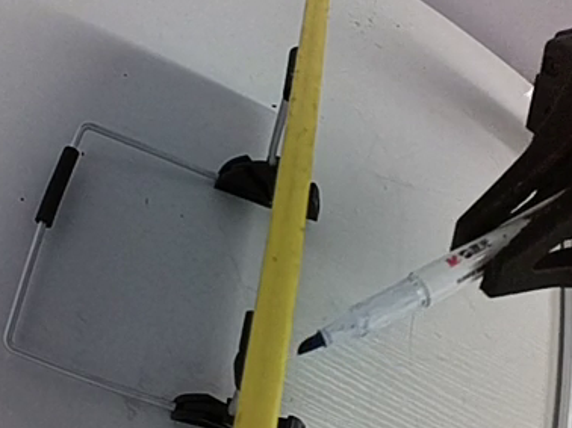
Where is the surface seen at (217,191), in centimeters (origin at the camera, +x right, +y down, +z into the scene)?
(-4.7, -1.5, 34.7)

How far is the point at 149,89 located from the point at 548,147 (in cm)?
29.5

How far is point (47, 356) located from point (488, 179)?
42.6cm

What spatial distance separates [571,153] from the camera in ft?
0.475

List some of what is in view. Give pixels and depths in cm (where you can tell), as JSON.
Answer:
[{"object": "wire stand", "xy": [55, 194]}, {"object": "marker", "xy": [409, 294], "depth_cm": 12.6}]

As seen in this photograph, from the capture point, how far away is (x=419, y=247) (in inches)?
15.88

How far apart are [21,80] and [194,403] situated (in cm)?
24.9

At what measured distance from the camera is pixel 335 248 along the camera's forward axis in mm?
365

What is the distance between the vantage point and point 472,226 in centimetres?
14.6

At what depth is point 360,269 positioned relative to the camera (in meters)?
0.365

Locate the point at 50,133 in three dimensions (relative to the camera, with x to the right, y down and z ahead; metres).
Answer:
(-0.155, -0.055, 0.314)

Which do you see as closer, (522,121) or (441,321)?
(441,321)

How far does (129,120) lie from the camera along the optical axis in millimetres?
346

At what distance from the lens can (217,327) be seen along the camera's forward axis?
29.8 cm

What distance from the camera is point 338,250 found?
36.5cm

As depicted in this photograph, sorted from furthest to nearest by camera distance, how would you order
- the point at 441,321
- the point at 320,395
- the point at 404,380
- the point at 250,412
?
the point at 441,321 → the point at 404,380 → the point at 320,395 → the point at 250,412

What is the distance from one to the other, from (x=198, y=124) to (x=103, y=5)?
146 mm

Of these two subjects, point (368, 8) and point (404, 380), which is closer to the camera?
point (404, 380)
